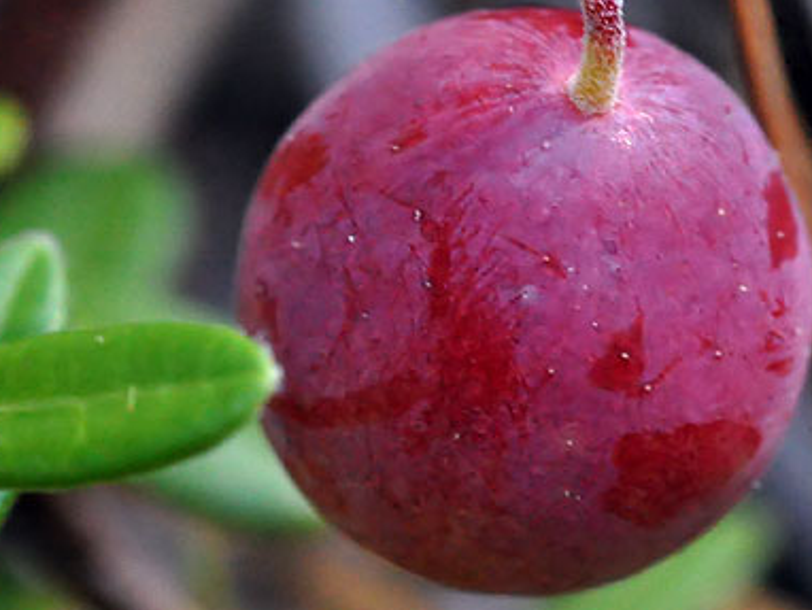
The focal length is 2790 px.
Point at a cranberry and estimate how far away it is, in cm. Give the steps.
Pixel: (528, 302)
Endpoints: (379, 56), (672, 549)
Size in the image = √((672 − 379)² + (549 − 56)²) = 573 px
True size ≈ 1.3 cm
Depth = focal length × true size / size in the image = 2790 × 1.3 / 573 = 6.3 cm
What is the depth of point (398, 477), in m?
0.066
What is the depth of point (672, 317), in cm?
6.4
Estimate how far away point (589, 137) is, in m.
0.065
